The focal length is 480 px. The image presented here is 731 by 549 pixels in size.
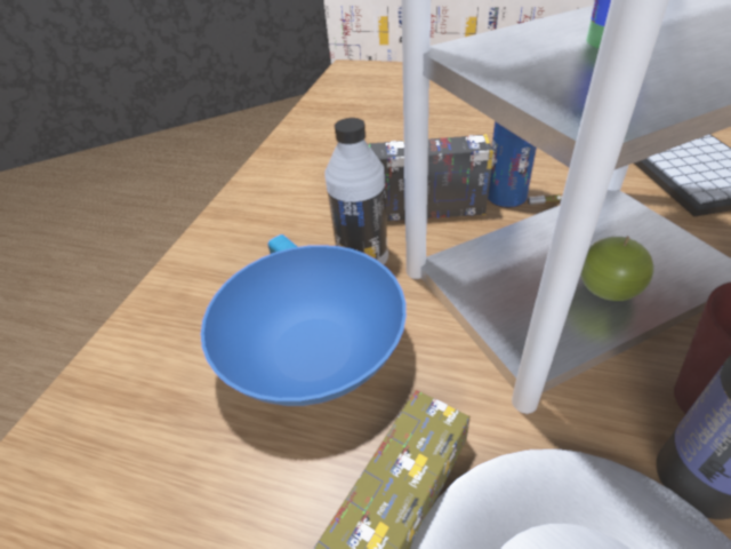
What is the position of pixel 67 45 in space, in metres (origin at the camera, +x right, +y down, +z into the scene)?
(-1.420, -1.093, 2.295)

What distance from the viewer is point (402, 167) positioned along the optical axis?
565mm

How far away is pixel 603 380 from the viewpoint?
1.409ft

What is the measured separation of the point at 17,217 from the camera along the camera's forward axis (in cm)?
217.5

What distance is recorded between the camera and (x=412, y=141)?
42.5 centimetres

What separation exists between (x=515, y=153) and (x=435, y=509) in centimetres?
40.0

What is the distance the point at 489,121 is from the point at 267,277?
495mm

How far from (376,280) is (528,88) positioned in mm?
231

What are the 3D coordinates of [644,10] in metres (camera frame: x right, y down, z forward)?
(0.114, -0.108, 0.197)

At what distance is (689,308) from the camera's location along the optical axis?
460mm

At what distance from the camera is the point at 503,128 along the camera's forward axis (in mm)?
552

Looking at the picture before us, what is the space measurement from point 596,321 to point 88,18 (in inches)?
105.36

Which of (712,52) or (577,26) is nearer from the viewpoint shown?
(712,52)

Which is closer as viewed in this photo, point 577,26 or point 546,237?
point 577,26

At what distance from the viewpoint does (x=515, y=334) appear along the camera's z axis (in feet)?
1.484

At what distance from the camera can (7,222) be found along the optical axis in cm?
215.4

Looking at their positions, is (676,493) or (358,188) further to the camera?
(358,188)

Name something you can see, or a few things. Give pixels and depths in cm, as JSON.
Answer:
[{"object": "bowl", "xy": [304, 325], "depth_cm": 49.6}, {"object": "bottle", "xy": [356, 192], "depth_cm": 47.7}]
